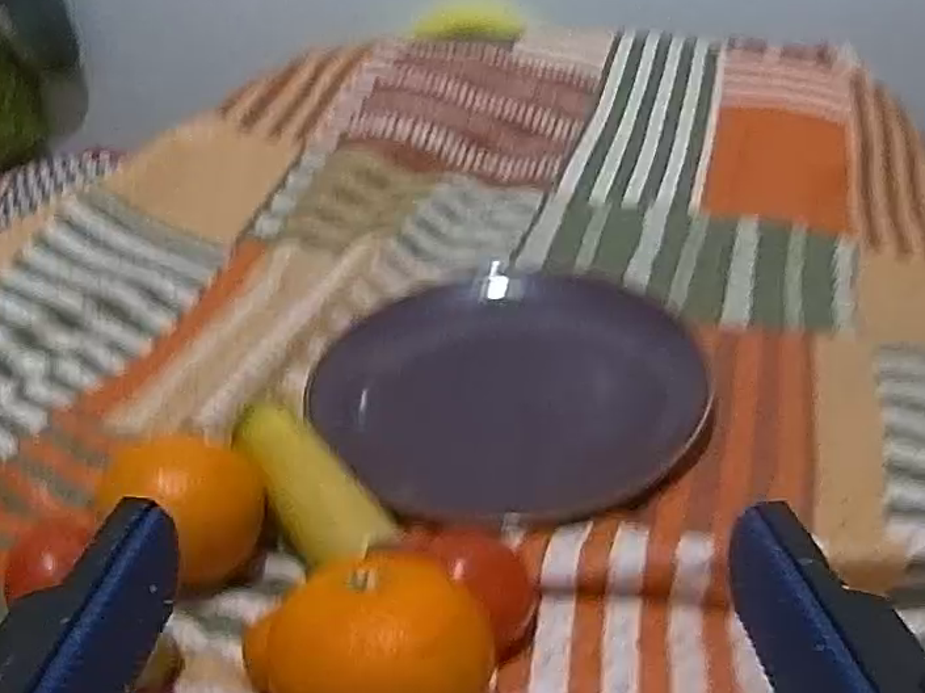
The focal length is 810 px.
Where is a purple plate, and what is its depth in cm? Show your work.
Position in the image: (526, 398)
Edges: (306, 393), (710, 400)
Size in pixels = √((710 - 306)² + (400 - 393)²) = 404 px
Real size ≈ 19.2 cm
Depth = focal length × real size / size in pixels = 810 × 19.2 / 404 = 38.5 cm
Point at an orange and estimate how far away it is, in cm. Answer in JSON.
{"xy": [213, 492], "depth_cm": 28.7}
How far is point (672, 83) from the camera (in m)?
0.687
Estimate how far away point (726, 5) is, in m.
1.299
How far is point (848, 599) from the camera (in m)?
0.084
